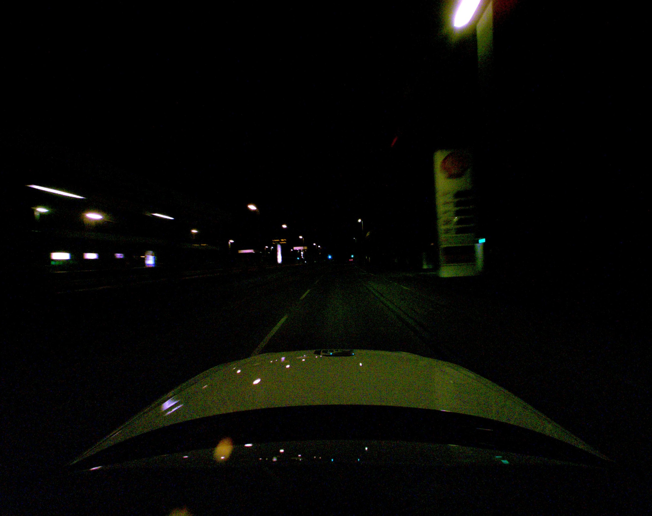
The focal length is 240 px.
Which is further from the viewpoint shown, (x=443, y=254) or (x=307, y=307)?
(x=443, y=254)

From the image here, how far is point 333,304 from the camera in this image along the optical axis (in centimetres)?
820

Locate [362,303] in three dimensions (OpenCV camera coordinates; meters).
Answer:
(1.07, 1.55, 8.26)

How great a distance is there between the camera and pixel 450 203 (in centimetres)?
1120

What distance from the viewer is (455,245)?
1119 centimetres

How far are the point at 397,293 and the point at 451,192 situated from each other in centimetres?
563

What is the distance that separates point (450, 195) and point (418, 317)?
779 cm

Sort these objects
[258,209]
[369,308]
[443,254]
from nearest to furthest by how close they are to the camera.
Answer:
[369,308] < [443,254] < [258,209]

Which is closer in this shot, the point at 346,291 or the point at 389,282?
the point at 346,291

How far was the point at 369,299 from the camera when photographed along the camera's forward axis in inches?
353

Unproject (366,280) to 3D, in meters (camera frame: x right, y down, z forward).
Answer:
(2.29, 1.48, 15.48)

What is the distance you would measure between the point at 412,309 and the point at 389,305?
89cm

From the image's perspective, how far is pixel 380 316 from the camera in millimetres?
6327

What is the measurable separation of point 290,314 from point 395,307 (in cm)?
296

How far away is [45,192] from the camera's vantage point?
426 centimetres

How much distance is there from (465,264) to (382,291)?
444 centimetres

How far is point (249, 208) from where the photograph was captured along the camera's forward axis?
629 inches

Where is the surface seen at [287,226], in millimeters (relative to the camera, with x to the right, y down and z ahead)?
(-4696, -3266, 26873)

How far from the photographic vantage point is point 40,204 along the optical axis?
4234mm

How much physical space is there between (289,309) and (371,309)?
2503 millimetres

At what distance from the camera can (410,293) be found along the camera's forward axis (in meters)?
8.81

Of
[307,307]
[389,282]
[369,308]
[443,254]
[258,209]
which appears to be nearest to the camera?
[369,308]
